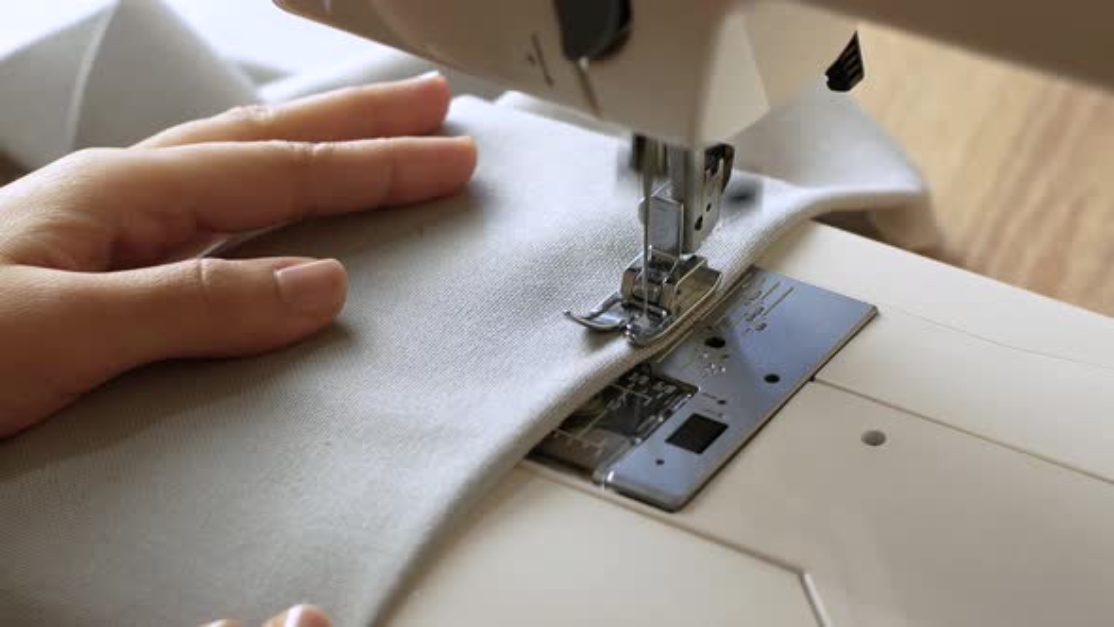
Longest visible extent of the metal presser foot at (667, 244) in millimeters? Return JSON.
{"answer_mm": 45}
How long is the sewing needle physically in millimeters? Return JSON.
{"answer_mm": 39}
In this image, is the presser foot at (654, 299) narrower than 40 millimetres? Return JSON.
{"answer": true}
What depth would a depth sensor at the camera report for the presser foot at (654, 299) in millimeters? Return JSON.
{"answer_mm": 512}
Does the metal presser foot at (667, 244) measure less than 38 millimetres from side to side? Return JSON.
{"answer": true}
What's the distance to the metal needle plate from the camera position in millimeters? Return JSON.
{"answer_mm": 499}
From where this photo was taken, how far away is the metal presser foot at (667, 244) in millimeters? Return JSON.
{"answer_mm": 512}
What's the camera's distance to the sewing needle in millimeters? Return JSON.
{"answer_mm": 506}
